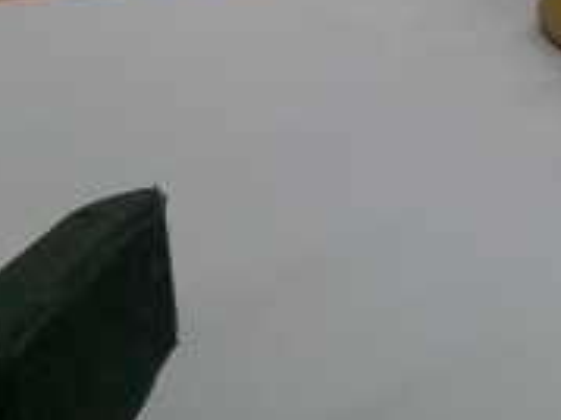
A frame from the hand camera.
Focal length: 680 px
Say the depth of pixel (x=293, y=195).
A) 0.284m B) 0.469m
A
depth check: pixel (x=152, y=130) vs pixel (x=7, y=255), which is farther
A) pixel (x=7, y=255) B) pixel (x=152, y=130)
B
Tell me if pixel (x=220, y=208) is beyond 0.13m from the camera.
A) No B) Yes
B
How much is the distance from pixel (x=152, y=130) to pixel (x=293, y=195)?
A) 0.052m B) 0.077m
B
